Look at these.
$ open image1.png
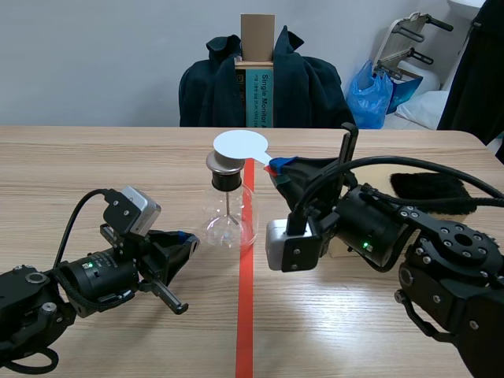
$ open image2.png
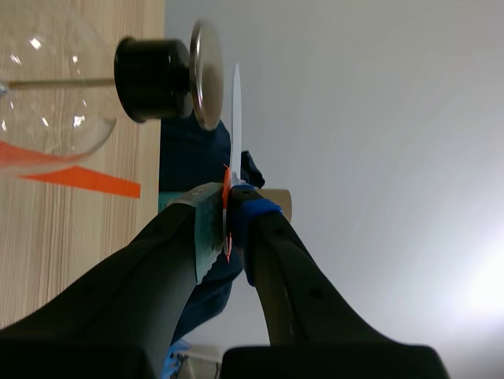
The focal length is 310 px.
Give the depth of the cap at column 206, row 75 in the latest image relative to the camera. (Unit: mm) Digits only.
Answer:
134
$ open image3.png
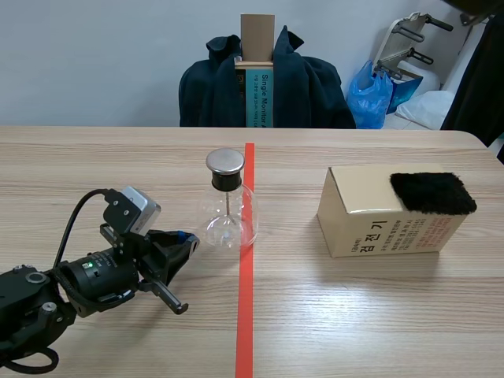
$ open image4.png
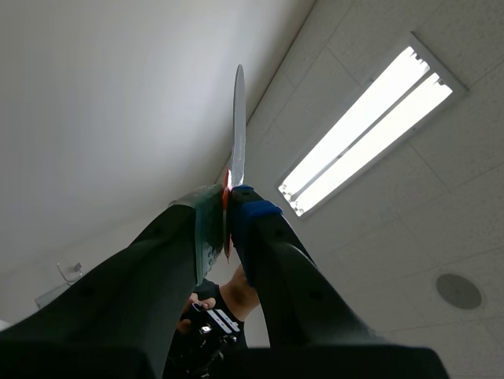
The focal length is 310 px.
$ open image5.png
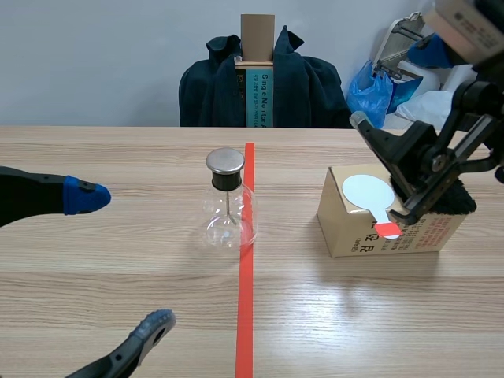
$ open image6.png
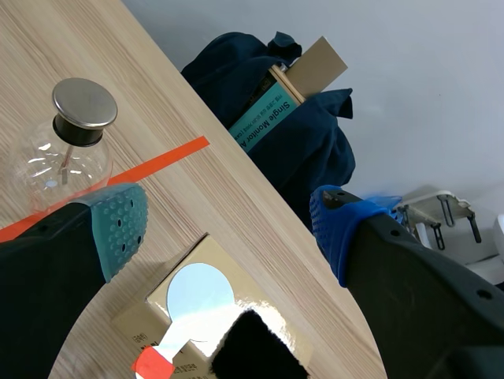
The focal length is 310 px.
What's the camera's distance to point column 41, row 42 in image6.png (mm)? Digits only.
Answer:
435
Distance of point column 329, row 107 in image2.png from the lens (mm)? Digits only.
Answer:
923
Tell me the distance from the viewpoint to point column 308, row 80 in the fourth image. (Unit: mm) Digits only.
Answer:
1533
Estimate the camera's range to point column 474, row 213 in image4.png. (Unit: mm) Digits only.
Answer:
1150
